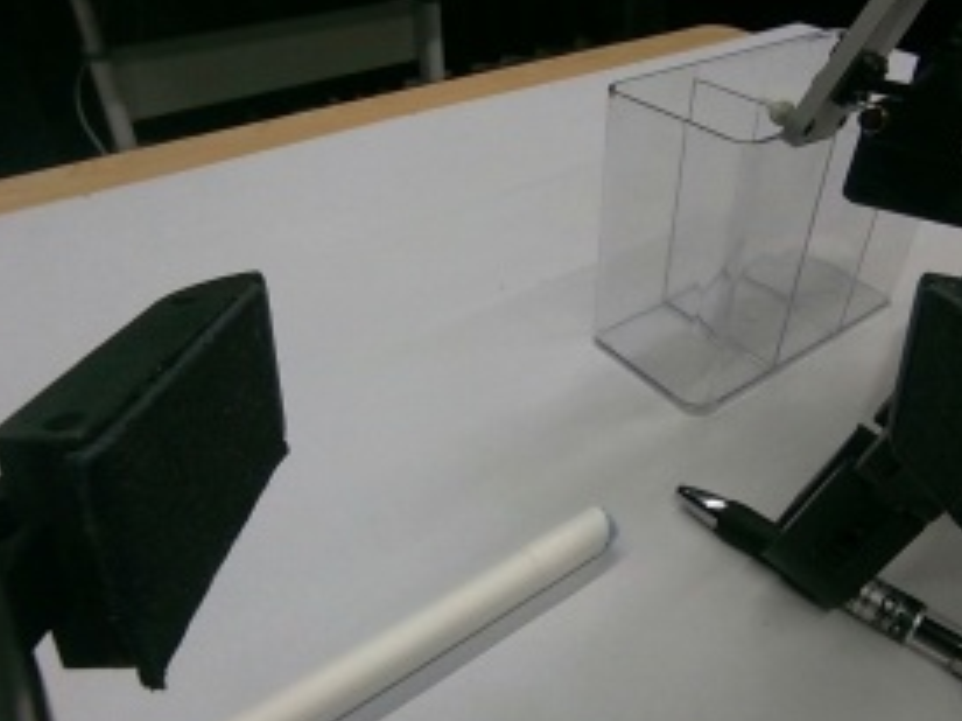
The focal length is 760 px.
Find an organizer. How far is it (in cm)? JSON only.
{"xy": [750, 264], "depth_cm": 23.8}
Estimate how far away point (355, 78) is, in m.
1.893
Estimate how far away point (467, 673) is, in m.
0.192
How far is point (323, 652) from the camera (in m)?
0.197
